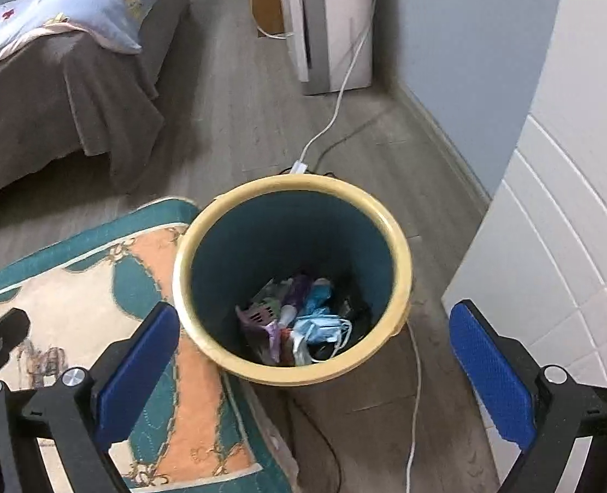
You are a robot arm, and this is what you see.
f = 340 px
Which is further into the scene, the brown cover located at (45,87) or the white air purifier located at (330,4)?
white air purifier
what depth is the spot at (579,186) at
[millimeters] Roughly is fine.
206
how far apart the brown cover located at (45,87) and the spot at (192,337)
[millimeters] Roughly is fine.
765
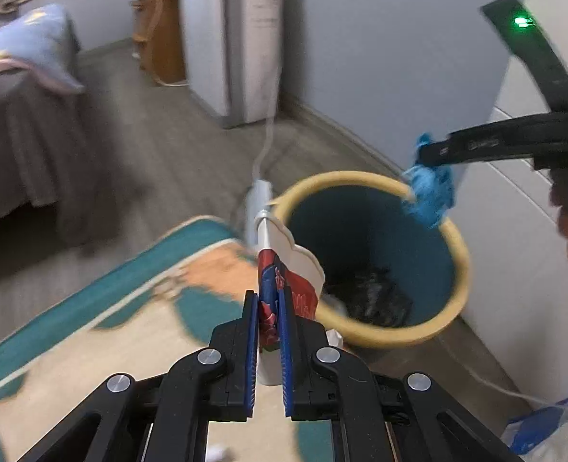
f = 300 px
Which is further into the scene, the spot at (349,286) or the white appliance located at (241,44)?
white appliance located at (241,44)
what depth is the spot at (378,87) at
[millimeters] Roughly is fine.
707
how far apart the spot at (306,383) and the white appliance located at (241,44)
[millimeters] Roughly is fine.
979
